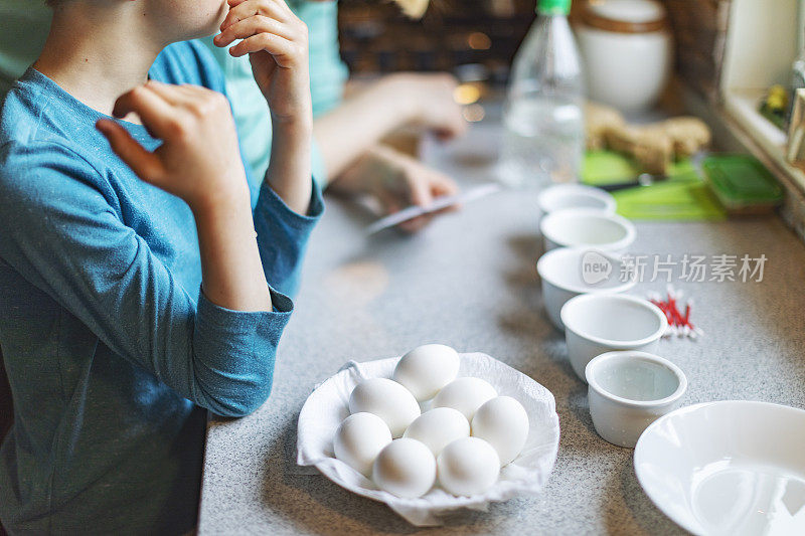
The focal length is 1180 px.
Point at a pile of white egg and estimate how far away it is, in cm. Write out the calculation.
Pixel: (432, 432)
Opposite edges: (339, 426), (526, 428)
Size in the image = √((526 - 339)² + (428 - 426)²) = 187 px
True size ≈ 15.6 cm
Depth = focal length × true size / size in the image = 1180 × 15.6 / 187 = 98.4 cm
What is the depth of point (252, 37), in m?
1.095
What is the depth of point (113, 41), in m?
1.047
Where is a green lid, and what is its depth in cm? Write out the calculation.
Pixel: (742, 181)
Opposite edges: (702, 164), (782, 199)
Size in the image = √((782 - 702)² + (199 - 164)²) = 87 px
True size ≈ 10.6 cm
Depth = focal length × true size / size in the image = 1180 × 10.6 / 87 = 143.8 cm
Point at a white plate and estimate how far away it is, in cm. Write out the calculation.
Pixel: (434, 500)
Opposite edges: (297, 433), (558, 441)
Size in the image = √((558 - 297)² + (441 - 433)²) = 261 px
True size ≈ 22.4 cm
Depth = focal length × true size / size in the image = 1180 × 22.4 / 261 = 101.3 cm
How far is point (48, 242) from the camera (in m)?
0.989
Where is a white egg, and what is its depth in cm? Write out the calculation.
Pixel: (502, 426)
Opposite edges: (492, 398), (514, 458)
Size in the image = √((514 - 492)² + (458 - 398)²) = 64 px
True size ≈ 5.3 cm
Depth = focal length × true size / size in the image = 1180 × 5.3 / 64 = 97.7 cm
